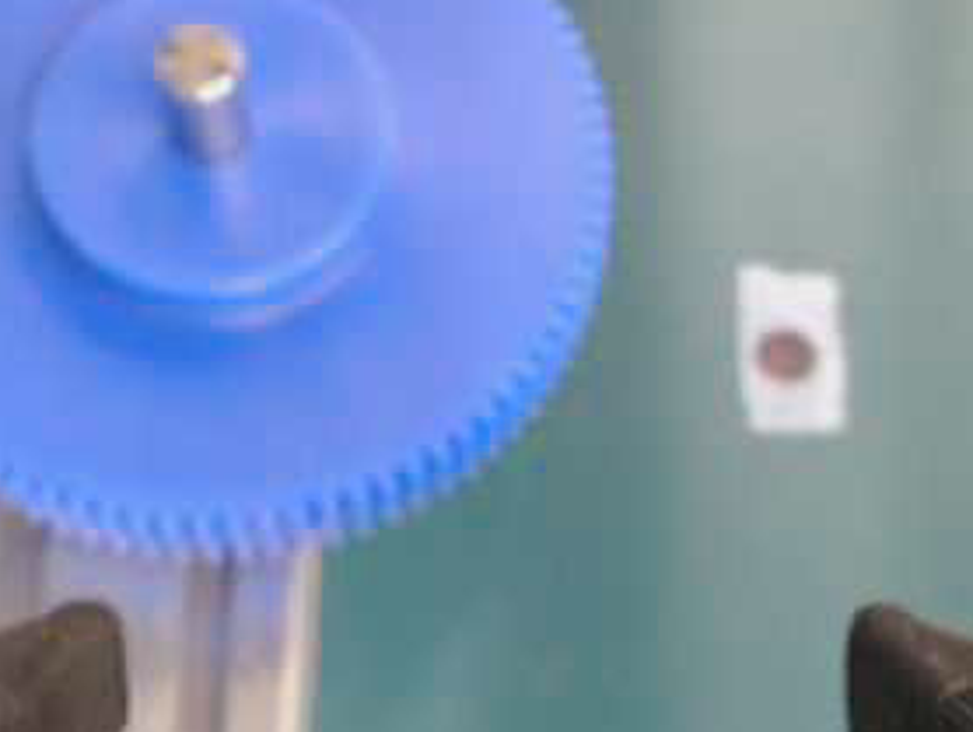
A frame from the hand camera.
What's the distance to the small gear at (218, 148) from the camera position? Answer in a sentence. In camera coordinates, the small gear at (218, 148) has a depth of 32.8 cm.
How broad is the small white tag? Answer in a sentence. The estimated width of the small white tag is 1.9 cm.
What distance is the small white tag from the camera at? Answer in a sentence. From the look of it, the small white tag is 39.6 cm from the camera.
